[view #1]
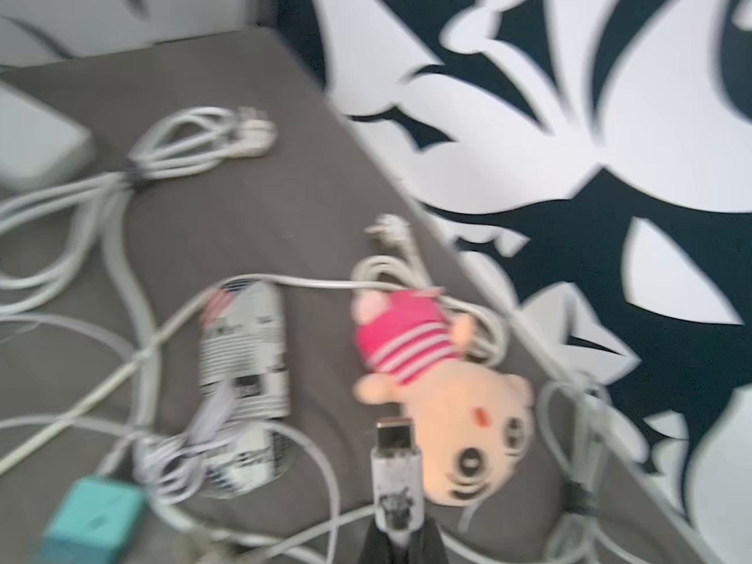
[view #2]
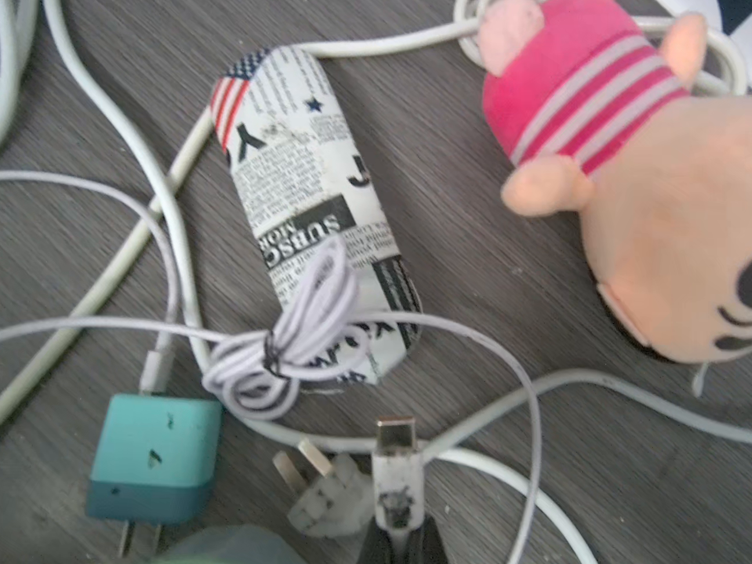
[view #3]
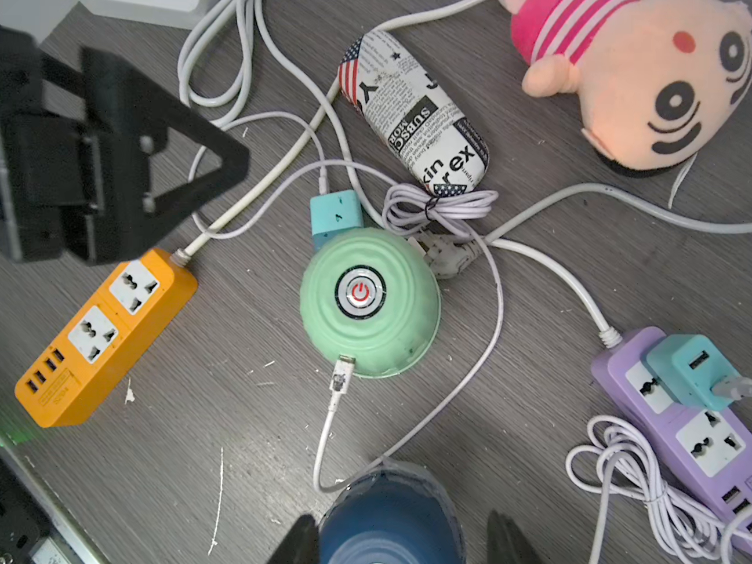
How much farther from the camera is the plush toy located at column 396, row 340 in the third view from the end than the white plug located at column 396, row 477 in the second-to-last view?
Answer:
24.5 centimetres
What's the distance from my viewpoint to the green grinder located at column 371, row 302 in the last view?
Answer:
21.4 centimetres
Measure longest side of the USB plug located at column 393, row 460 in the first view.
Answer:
2.5 centimetres
